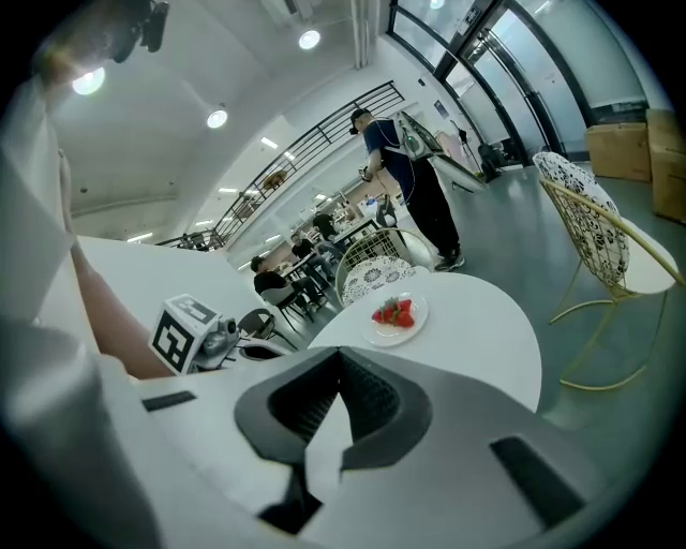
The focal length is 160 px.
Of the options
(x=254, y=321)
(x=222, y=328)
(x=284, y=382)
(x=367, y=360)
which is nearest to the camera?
(x=284, y=382)

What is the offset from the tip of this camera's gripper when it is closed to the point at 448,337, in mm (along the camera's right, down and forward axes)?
(170, 50, 107)

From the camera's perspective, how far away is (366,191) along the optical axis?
4.582 m

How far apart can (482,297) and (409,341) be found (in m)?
0.148

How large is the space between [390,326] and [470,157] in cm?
407.2

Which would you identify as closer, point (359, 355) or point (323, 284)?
point (359, 355)

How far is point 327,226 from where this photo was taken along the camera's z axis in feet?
11.670

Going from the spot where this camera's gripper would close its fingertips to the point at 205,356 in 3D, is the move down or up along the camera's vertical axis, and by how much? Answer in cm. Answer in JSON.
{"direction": "down", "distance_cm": 4.4}

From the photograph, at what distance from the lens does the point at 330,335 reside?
16.90 inches

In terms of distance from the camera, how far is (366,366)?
0.242ft

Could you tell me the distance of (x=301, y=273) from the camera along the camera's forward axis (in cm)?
304.7

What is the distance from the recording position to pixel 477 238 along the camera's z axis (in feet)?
5.011

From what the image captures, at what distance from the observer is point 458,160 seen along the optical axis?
105.16 inches

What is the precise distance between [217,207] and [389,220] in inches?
226.88

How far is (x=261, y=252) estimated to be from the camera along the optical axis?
186.83 inches

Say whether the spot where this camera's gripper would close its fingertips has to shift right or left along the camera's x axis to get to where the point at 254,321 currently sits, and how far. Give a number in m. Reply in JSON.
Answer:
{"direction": "left", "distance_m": 1.169}

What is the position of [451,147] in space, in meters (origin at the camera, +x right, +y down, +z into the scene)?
(2.350, -2.659, 2.590)

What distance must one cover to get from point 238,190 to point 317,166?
2.814m

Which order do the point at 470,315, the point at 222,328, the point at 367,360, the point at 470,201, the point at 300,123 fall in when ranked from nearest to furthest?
the point at 367,360
the point at 222,328
the point at 470,315
the point at 470,201
the point at 300,123

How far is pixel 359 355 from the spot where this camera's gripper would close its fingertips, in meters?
0.025

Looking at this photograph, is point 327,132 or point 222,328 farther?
point 327,132

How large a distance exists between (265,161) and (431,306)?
5673 mm

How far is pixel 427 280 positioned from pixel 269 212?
16.587 ft

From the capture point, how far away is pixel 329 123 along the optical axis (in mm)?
3500

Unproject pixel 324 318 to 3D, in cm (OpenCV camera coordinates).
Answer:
(-25.7, 67.2, 218.5)

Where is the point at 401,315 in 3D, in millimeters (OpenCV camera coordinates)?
(109, 84, 286)

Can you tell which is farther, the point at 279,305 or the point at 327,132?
the point at 327,132
